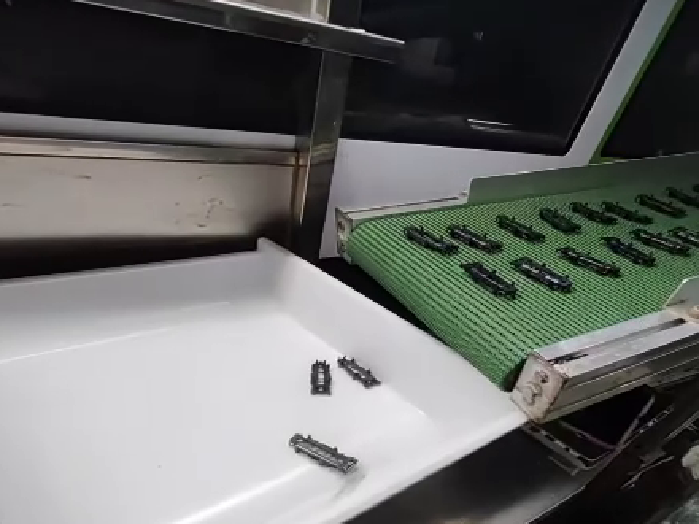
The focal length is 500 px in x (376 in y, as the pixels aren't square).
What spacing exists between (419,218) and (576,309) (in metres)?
0.24

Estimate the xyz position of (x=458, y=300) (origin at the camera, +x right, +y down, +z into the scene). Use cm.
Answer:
(9.8, 4.6, 44.6)

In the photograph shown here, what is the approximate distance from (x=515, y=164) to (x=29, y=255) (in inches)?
30.96

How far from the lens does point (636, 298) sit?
43.3cm

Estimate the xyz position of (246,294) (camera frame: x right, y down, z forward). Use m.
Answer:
(-0.124, 0.056, 0.642)

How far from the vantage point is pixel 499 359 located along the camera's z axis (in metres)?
0.38

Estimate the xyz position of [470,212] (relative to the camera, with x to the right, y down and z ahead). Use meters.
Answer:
(0.144, -0.076, 0.607)

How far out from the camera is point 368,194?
0.78m

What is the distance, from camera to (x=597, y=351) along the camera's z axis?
0.36 metres

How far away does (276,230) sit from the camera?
754 millimetres

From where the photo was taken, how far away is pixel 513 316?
406mm

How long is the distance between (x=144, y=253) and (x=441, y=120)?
74.9cm

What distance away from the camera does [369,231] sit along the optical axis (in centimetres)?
58.3

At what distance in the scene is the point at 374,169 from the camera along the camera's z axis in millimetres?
864

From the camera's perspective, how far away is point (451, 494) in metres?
0.51

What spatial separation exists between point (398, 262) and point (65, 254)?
396mm
